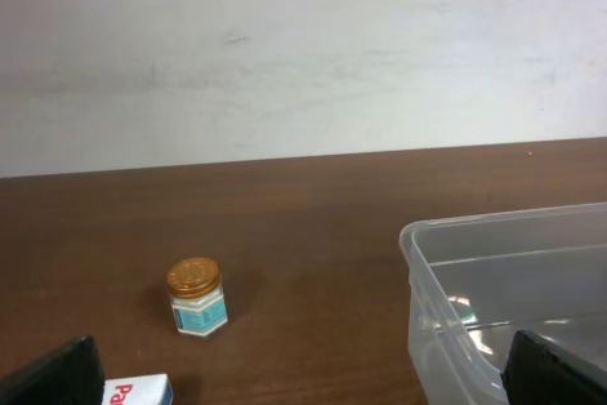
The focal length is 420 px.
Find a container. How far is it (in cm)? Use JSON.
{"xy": [193, 276], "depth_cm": 31.0}
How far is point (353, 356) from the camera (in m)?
0.304
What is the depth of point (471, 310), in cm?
31.0
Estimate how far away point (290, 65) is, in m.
0.566
